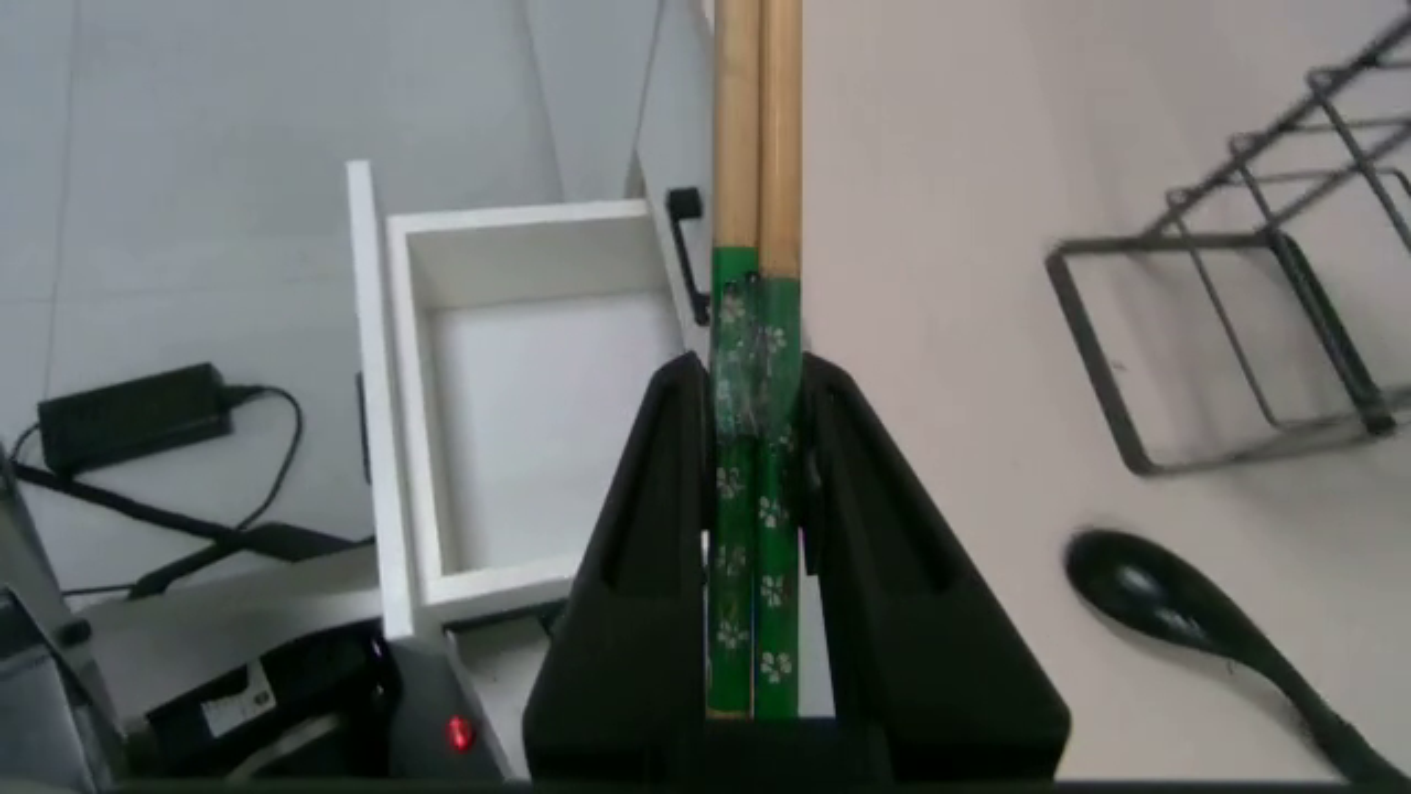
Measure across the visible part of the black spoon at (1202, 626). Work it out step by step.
True size ≈ 13.8 cm
Endpoints: (1071, 538), (1361, 735)
Size in pixels = √((1361 − 1071)² + (735 − 538)²) = 351 px
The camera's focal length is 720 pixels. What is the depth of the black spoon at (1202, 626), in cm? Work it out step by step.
Distance from the camera = focal length × true size / size in pixels = 720 × 13.8 / 351 = 28.3 cm
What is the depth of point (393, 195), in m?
1.137
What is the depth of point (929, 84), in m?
0.392
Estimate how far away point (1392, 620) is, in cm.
32.9
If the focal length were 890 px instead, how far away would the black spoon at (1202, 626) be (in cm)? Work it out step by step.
Distance from the camera = focal length × true size / size in pixels = 890 × 13.8 / 351 = 35.0 cm
